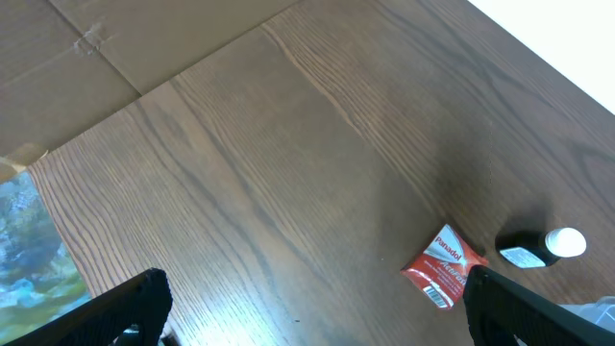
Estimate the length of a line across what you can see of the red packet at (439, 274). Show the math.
Physical size ~ 8.3 cm
Edges: (424, 291), (467, 245)
Apparent size = sqrt((467 - 424)**2 + (291 - 245)**2) = 63 px
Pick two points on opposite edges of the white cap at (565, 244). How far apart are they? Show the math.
Physical size ~ 3.1 cm
Edges: (565, 228), (565, 257)
Apparent size = 257 - 228 = 29 px
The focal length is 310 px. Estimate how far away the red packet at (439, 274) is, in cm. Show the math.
Depth = focal length * physical size / apparent size = 310 * 8.3 / 63 = 40.8 cm
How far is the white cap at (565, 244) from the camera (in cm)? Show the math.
Depth = focal length * physical size / apparent size = 310 * 3.1 / 29 = 33.1 cm
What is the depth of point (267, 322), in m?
0.411
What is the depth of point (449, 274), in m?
0.393
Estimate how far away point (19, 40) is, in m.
0.577
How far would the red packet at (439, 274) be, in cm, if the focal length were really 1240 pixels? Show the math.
Depth = focal length * physical size / apparent size = 1240 * 8.3 / 63 = 163.4 cm
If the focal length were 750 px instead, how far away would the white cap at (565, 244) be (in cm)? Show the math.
Depth = focal length * physical size / apparent size = 750 * 3.1 / 29 = 80.2 cm
